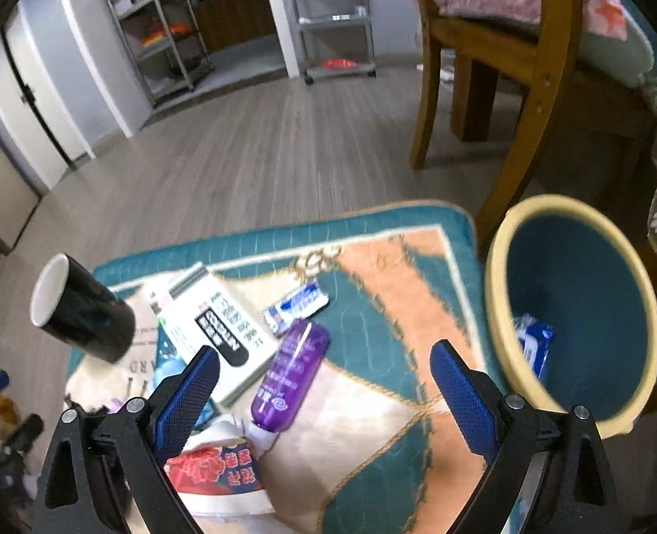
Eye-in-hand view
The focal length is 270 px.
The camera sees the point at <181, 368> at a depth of 8 in.
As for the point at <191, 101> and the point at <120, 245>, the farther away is the point at <191, 101>.
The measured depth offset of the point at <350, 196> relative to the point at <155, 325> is 15 in.
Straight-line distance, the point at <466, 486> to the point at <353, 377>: 5 in.
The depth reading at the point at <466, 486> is 5 in.
